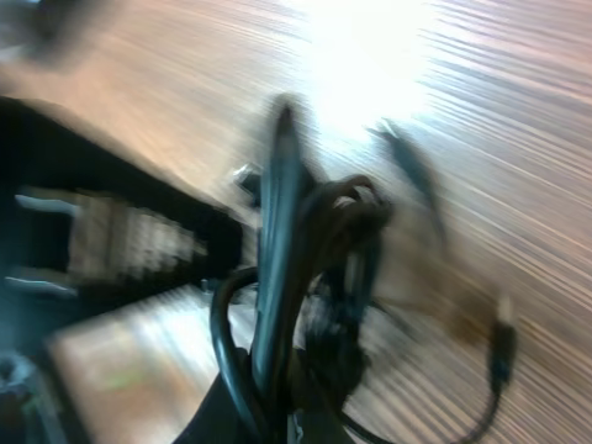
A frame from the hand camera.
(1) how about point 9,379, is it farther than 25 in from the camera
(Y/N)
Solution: N.
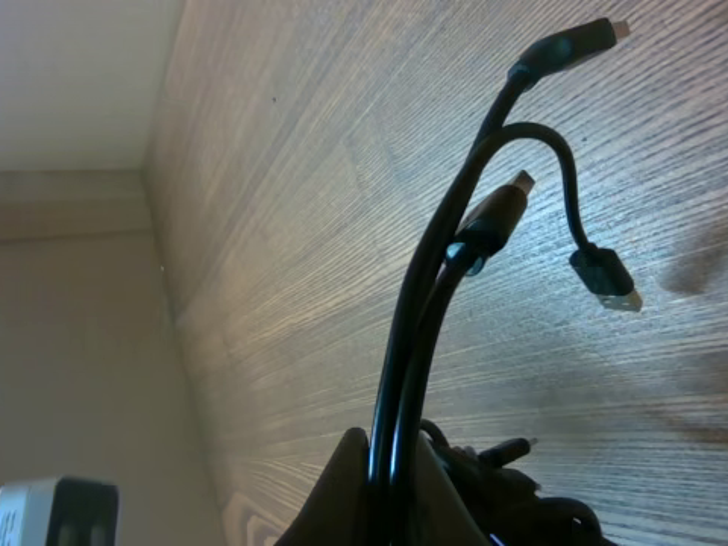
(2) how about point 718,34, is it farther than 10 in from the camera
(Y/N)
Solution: N.
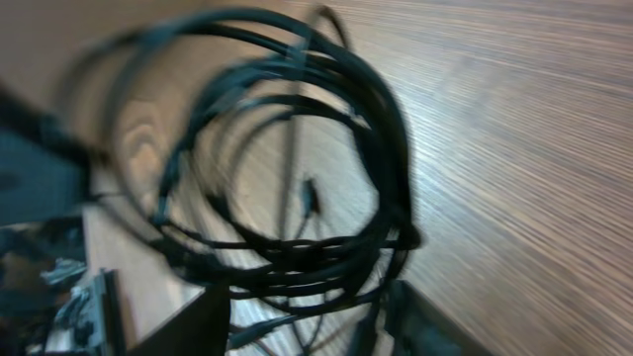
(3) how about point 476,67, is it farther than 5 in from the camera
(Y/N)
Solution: Y.
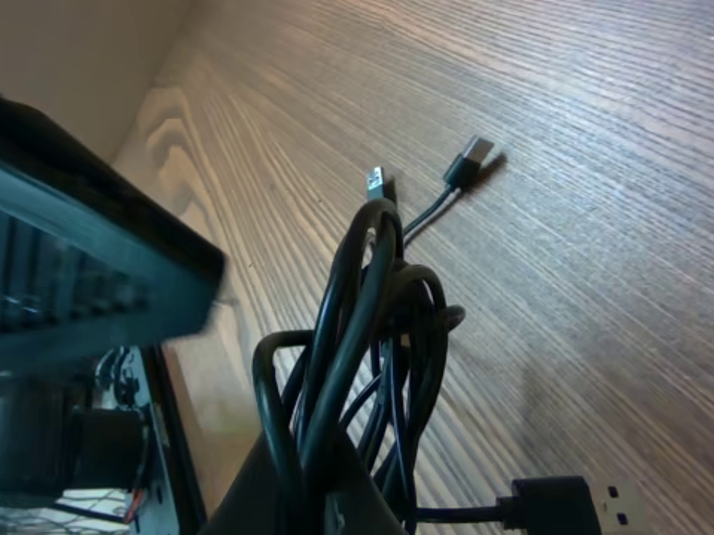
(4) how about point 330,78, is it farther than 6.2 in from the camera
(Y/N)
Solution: Y.
